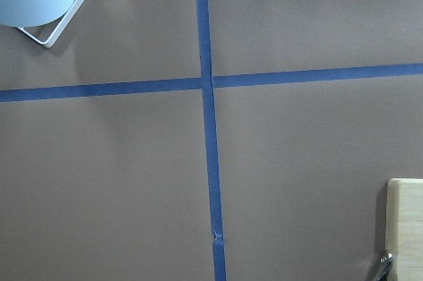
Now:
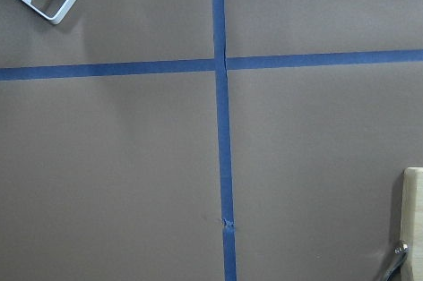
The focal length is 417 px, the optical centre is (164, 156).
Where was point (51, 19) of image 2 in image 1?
[43, 43]
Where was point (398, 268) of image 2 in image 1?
[384, 276]
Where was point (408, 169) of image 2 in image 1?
[391, 180]
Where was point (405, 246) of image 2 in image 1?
[390, 255]
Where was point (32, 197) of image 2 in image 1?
[28, 213]
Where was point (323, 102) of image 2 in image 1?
[307, 117]
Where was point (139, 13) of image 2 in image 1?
[128, 36]
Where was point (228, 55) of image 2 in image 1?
[214, 74]
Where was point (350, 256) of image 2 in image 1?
[337, 266]
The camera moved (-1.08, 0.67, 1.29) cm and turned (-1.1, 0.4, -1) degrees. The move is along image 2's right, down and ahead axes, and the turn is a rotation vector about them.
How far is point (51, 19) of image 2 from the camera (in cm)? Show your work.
In image 1: (43, 43)
Lens distortion: small
Without the rotation = (43, 43) rotated by (1.1, -0.4, 1) degrees = (41, 32)
Parallax in y = 32 - 19 = 13 px
Pixels from centre = 32 - 156 = -124 px
Depth = (focal length * move down - pixels from centre * move ahead) / parallax = (417 * 0.67 - (-124) * 1.29) / 13 = (279.39 - (-159.96)) / 13 = 439.35 / 13 = 33.8 cm
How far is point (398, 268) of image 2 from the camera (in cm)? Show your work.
In image 1: (384, 276)
Lens distortion: small
Without the rotation = (384, 276) rotated by (1.1, -0.4, 1) degrees = (377, 271)
Parallax in x = 377 - 398 = -21 px
Pixels from centre = 377 - 164 = 213 px
Depth = (focal length * move right - pixels from centre * move ahead) / parallax = (417 * (-1.08) - 213 * 1.29) / (-21) = (-450.36 - 274.77) / (-21) = -725.13 / (-21) = 34.5 cm
